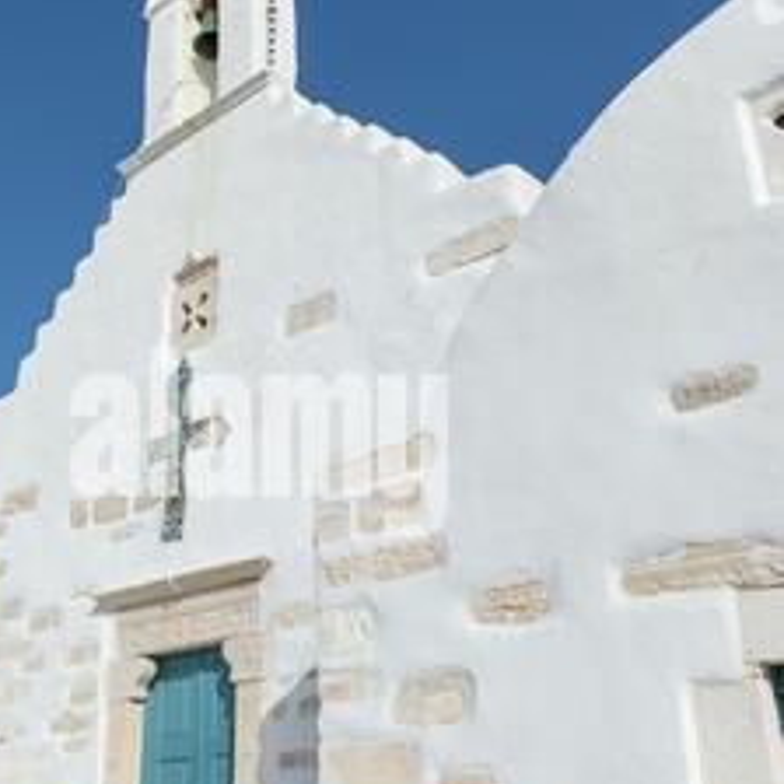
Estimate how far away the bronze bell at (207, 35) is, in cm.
739.8
